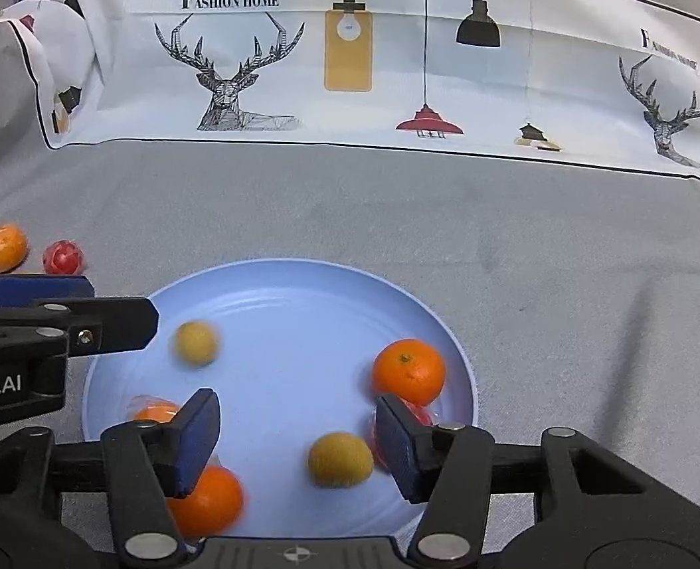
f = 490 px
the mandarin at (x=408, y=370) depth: 0.247 m
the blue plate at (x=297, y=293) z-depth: 0.315 m
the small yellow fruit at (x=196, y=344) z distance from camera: 0.260 m
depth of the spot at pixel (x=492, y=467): 0.083 m
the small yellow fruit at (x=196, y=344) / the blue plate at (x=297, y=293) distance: 0.079 m
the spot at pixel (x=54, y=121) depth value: 0.503 m
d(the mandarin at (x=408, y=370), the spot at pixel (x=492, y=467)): 0.164 m
